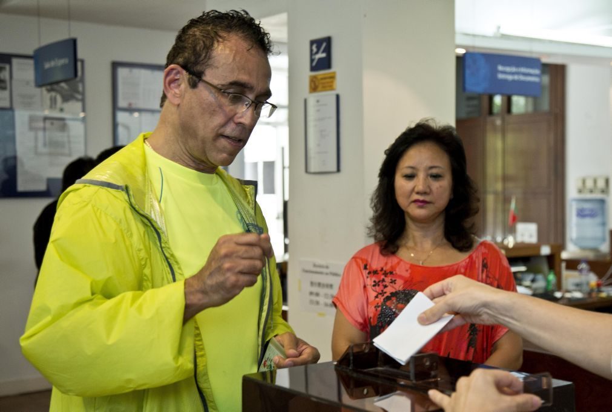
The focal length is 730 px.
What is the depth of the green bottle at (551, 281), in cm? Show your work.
Opposite edges: (551, 269), (551, 291)
True size ≈ 16.5 cm
Size in the image = 291 - 269 = 22 px
Distance = focal length · true size / size in the image = 730 · 16.5 / 22 = 547.5 cm
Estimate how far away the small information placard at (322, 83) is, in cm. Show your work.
Opposite edges: (308, 82), (336, 82)
True size ≈ 15.5 cm
Size in the image = 336 - 308 = 28 px
Distance = focal length · true size / size in the image = 730 · 15.5 / 28 = 404.1 cm
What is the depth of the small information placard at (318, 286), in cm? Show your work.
Opposite edges: (321, 260), (321, 313)
True size ≈ 30.3 cm
Size in the image = 313 - 260 = 53 px
Distance = focal length · true size / size in the image = 730 · 30.3 / 53 = 417.3 cm
